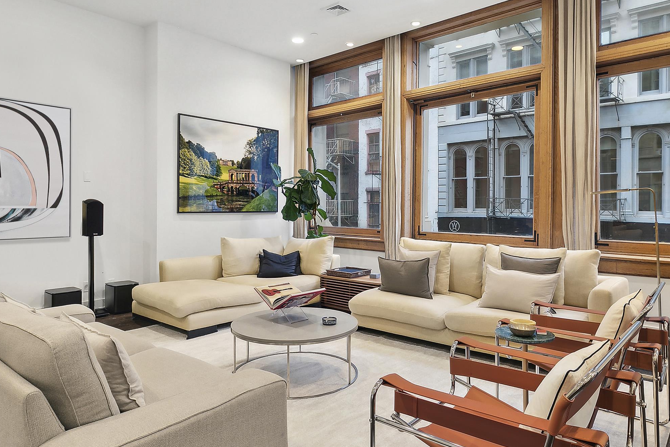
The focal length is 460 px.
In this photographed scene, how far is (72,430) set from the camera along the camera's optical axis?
1436 mm

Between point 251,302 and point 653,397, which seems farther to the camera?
point 251,302

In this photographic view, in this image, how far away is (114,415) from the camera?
155 cm

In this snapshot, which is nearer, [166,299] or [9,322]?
[9,322]

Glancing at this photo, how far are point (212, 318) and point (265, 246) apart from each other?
144 centimetres

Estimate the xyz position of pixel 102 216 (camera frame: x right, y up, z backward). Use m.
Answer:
(-2.46, 0.08, -4.88)

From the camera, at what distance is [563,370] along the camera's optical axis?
4.52ft

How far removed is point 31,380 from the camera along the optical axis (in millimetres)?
1491

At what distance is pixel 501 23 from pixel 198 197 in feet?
13.0

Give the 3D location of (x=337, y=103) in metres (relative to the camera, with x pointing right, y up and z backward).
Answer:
(0.03, 1.67, -6.35)

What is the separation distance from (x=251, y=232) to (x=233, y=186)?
69 centimetres

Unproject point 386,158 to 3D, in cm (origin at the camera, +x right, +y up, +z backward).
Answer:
(64, 81, -568)

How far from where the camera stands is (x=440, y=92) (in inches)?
210

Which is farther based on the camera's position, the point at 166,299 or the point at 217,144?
the point at 217,144

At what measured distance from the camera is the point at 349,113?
6.25 metres

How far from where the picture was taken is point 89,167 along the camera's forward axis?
16.3ft

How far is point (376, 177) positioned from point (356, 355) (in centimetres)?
294

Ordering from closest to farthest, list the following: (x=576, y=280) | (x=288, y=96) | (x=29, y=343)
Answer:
(x=29, y=343), (x=576, y=280), (x=288, y=96)

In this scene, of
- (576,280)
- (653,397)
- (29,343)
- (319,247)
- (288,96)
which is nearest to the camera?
(29,343)

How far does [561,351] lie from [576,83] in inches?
109

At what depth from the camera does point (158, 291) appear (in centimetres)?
438

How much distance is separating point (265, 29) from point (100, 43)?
1818 millimetres

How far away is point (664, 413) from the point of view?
8.76 feet
